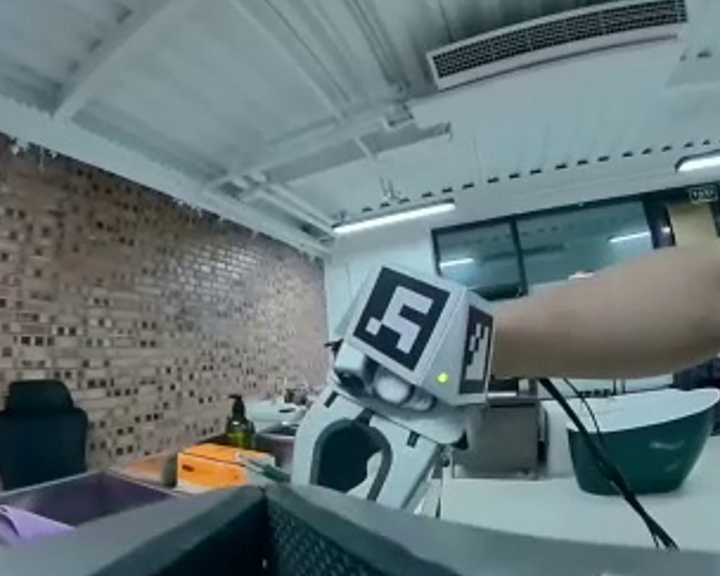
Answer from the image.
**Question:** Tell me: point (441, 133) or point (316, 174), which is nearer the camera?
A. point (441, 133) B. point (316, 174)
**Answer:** A

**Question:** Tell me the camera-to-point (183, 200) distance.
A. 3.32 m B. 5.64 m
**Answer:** A

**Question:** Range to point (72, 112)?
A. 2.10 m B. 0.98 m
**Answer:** A

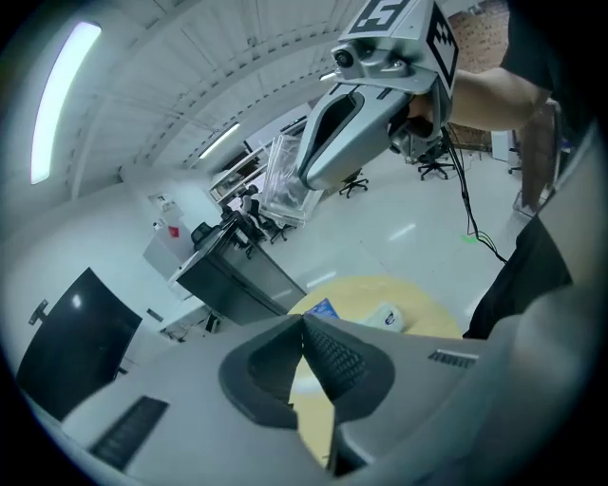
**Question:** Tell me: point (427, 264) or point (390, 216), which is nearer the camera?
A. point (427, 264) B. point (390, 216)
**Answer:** A

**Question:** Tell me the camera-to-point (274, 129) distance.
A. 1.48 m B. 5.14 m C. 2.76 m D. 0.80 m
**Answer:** B

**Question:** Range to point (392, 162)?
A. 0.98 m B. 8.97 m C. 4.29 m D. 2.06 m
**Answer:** C

